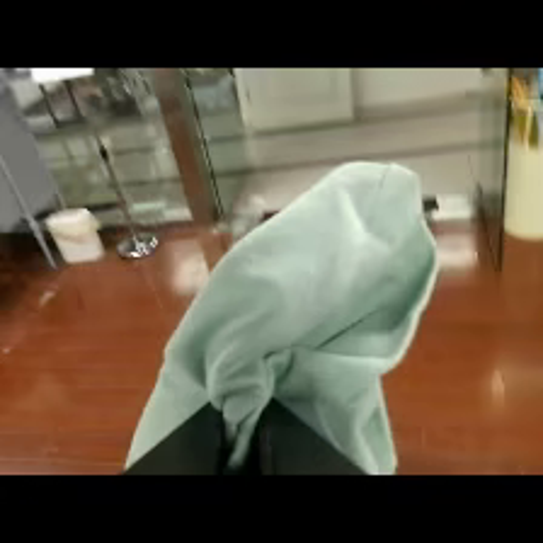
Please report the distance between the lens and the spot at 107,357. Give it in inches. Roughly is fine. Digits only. 43
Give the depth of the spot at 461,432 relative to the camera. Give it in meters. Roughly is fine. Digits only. 0.83
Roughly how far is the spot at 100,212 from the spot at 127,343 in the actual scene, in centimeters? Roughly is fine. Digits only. 59
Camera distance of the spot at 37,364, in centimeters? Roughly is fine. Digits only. 112
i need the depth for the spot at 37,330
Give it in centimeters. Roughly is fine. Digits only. 122
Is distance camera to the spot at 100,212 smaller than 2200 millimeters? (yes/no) Yes
